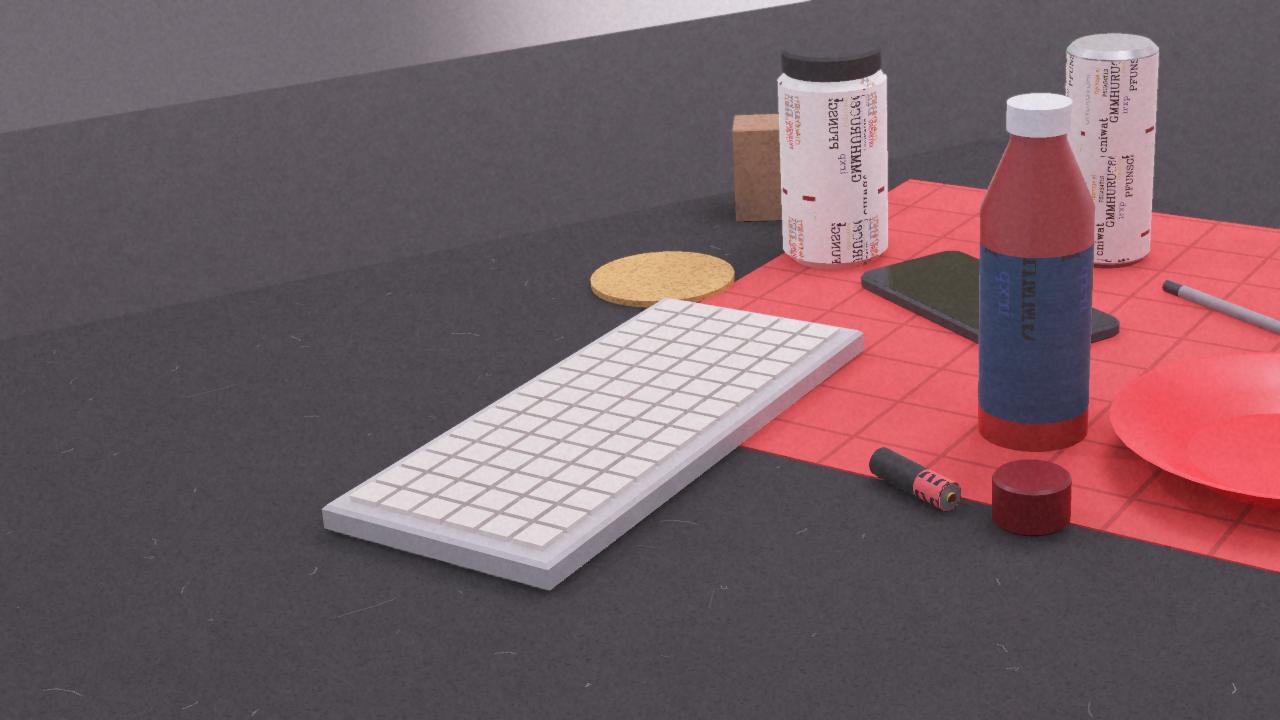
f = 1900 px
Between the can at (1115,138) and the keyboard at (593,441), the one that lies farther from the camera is the can.
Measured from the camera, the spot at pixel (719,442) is 93 cm away.
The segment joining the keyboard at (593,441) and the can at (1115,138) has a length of 40 cm.
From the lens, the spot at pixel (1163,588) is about 80 cm away.
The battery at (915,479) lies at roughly 88 cm from the camera.
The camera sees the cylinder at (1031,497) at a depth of 84 cm.
